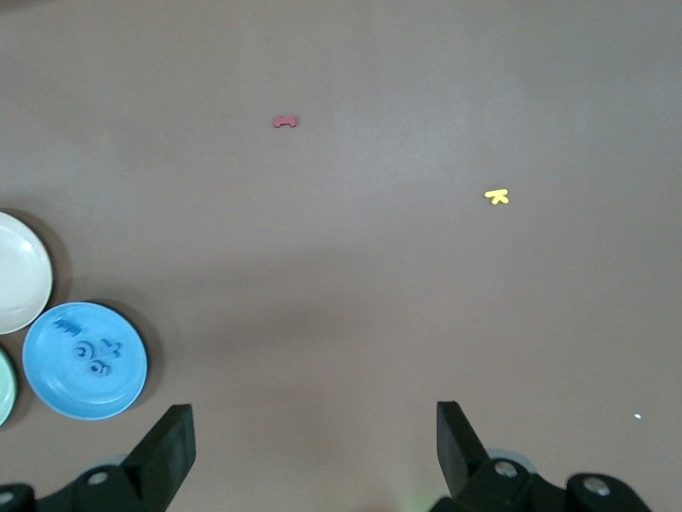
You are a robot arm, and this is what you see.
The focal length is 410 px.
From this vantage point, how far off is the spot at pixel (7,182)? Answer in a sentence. The spot at pixel (7,182) has a depth from the camera of 64.6 cm.
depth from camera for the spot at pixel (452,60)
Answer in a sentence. The camera depth at the spot at pixel (452,60) is 61.0 cm.
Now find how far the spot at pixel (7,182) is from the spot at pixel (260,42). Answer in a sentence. The 3D distance between the spot at pixel (260,42) and the spot at pixel (7,182) comes to 45.6 cm.
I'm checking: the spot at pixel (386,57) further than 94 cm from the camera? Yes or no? no
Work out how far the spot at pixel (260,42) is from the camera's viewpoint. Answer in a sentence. The z-distance from the camera to the spot at pixel (260,42) is 61.0 cm.
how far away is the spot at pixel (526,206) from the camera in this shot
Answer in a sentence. The spot at pixel (526,206) sits 63.9 cm from the camera.
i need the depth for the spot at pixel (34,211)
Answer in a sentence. Looking through the camera, the spot at pixel (34,211) is about 65.2 cm away.
